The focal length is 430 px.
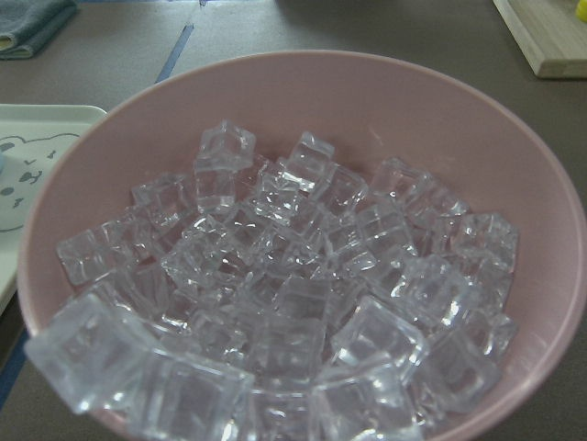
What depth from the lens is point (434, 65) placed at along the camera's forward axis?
398 millimetres

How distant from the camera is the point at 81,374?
4.33 inches

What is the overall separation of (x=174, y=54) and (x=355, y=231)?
33.1 centimetres

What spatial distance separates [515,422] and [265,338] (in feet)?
0.408

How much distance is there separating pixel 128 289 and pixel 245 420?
0.082 m

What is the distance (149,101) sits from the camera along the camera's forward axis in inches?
8.27

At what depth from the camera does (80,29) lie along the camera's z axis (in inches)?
19.21

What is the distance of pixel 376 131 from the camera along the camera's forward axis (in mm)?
231

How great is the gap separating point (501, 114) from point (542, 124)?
191mm

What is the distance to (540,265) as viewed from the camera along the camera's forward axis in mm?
156

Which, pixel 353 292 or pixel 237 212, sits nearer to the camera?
pixel 353 292

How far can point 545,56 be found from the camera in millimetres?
368

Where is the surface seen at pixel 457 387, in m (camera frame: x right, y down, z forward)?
(0.050, 0.050, 0.130)

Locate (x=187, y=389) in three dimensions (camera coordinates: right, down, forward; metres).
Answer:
(-0.028, 0.044, 0.112)

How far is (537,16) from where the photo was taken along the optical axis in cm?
41.5

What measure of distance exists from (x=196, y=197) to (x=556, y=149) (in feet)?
0.866

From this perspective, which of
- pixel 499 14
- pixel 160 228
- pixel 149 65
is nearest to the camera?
pixel 160 228

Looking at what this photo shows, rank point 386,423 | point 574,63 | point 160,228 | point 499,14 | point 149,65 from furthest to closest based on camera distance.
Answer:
point 499,14
point 149,65
point 574,63
point 160,228
point 386,423

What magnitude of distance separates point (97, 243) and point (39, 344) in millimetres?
71

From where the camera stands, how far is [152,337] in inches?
5.02

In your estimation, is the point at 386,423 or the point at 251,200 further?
the point at 251,200

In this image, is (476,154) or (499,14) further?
(499,14)

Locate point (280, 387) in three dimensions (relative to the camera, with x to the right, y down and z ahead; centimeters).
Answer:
(-0.5, 5.8, 15.1)
